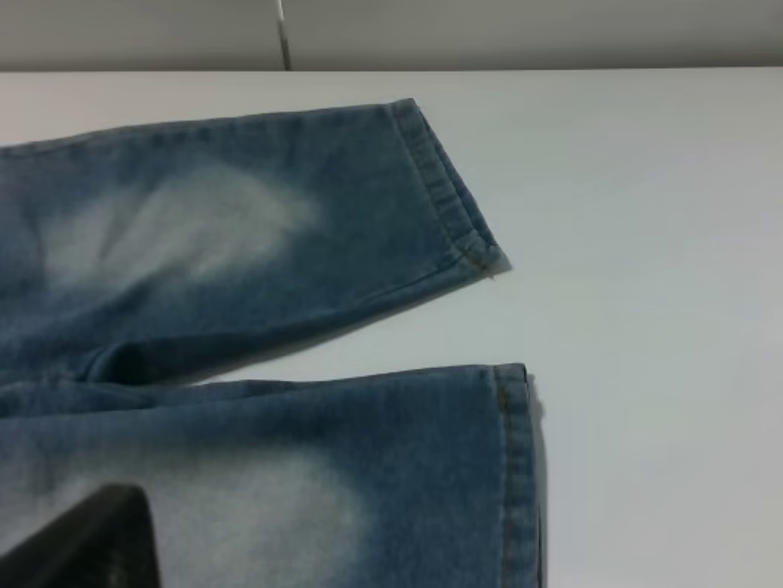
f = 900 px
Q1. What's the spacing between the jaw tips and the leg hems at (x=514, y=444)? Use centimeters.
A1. I estimate 34.0 cm.

